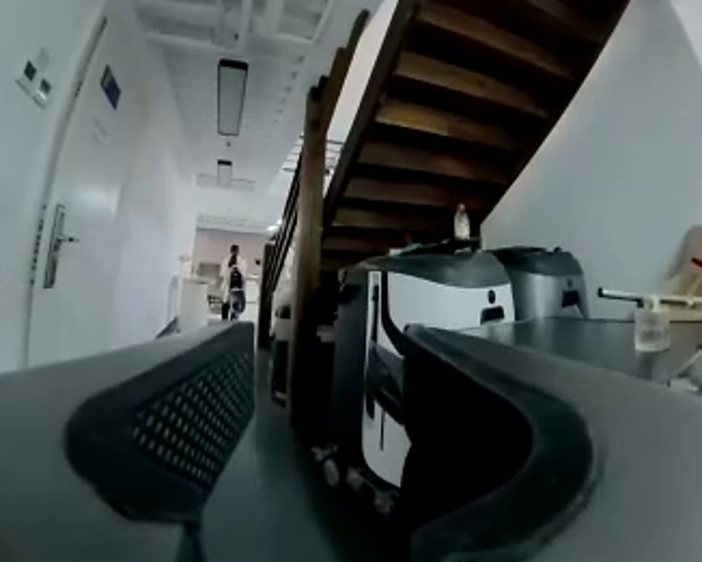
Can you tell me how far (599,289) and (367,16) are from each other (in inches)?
64.76

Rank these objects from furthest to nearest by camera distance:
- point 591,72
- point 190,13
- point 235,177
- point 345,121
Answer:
point 235,177 → point 345,121 → point 591,72 → point 190,13

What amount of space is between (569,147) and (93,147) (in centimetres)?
263.7

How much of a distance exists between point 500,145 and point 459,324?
4.278ft

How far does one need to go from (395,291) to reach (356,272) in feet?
0.833

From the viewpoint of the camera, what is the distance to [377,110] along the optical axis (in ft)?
4.685

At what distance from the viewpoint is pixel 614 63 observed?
1290mm

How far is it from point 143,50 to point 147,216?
54.02 inches

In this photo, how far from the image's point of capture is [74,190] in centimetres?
110.7

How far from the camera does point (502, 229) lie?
2.251 metres

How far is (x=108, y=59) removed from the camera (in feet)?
3.446

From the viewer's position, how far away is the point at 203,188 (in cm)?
384.1

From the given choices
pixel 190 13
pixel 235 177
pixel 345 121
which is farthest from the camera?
pixel 235 177

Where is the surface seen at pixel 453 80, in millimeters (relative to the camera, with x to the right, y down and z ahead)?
(544, -969, 1393)

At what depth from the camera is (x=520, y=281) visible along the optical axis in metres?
1.537

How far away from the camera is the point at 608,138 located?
1.467 meters

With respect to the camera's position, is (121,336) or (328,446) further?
(121,336)

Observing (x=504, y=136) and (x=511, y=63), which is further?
(x=504, y=136)

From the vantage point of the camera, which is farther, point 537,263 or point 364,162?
point 364,162

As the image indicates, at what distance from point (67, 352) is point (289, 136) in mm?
2826

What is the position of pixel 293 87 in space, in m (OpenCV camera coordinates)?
(-0.467, -1.574, 2.320)

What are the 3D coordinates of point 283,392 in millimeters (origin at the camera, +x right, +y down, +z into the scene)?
(-474, 825, 2417)

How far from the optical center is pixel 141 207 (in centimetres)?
214.6
